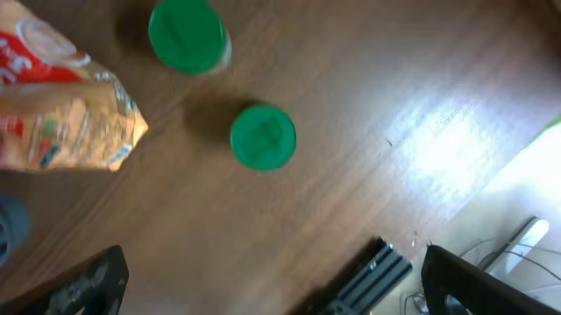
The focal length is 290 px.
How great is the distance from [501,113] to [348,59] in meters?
0.220

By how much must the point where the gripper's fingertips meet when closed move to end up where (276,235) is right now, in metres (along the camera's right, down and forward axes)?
(-0.002, 0.074, 0.297)

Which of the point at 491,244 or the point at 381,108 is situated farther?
the point at 491,244

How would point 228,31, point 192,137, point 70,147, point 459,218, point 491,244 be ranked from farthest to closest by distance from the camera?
point 491,244 > point 459,218 > point 192,137 > point 228,31 > point 70,147

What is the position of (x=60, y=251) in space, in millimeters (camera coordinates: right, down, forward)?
(-294, 129, 380)

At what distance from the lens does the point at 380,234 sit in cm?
40.1

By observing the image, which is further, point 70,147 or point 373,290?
point 373,290

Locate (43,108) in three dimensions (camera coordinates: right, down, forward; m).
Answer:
(-0.162, -0.033, 0.194)

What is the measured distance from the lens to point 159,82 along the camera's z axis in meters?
0.341

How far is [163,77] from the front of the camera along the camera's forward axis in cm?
34.0

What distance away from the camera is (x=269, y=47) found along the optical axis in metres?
0.339

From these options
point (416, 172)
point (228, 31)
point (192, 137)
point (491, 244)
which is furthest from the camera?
point (491, 244)

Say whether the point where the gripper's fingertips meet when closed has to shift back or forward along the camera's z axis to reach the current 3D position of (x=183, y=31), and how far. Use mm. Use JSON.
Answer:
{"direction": "forward", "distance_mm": 158}

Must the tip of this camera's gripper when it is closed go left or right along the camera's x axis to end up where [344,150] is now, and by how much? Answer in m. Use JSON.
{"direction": "right", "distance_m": 0.087}

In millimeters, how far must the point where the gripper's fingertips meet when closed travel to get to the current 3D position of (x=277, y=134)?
191

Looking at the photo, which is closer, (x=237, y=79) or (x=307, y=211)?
(x=237, y=79)

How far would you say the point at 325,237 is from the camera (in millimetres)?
397

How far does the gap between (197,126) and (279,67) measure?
12.4cm

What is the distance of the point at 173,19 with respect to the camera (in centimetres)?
25.0

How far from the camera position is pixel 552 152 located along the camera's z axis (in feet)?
1.278

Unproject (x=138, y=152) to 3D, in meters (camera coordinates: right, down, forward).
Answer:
(-0.177, -0.005, 0.358)

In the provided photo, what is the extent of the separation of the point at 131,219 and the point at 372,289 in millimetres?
345

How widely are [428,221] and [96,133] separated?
41.7cm

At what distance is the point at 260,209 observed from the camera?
38.3 cm

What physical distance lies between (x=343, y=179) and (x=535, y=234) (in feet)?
1.268

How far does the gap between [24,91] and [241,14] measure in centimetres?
22.3

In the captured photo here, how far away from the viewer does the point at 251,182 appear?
0.374 meters
